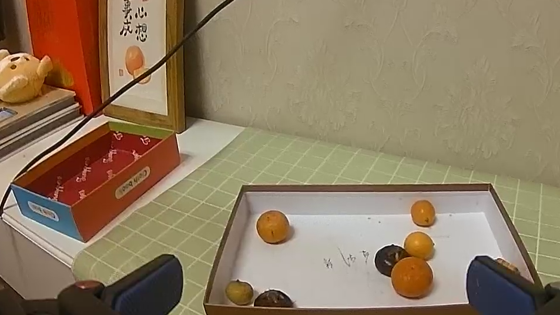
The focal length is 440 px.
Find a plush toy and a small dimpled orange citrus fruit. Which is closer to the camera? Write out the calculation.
Plush toy: pixel (12, 79), depth ≈ 77.7 cm
Small dimpled orange citrus fruit: pixel (411, 277), depth ≈ 42.0 cm
Comparison: 42.0 < 77.7
Answer: small dimpled orange citrus fruit
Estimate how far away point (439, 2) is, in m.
0.602
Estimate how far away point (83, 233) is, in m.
0.507
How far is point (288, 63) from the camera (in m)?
0.752
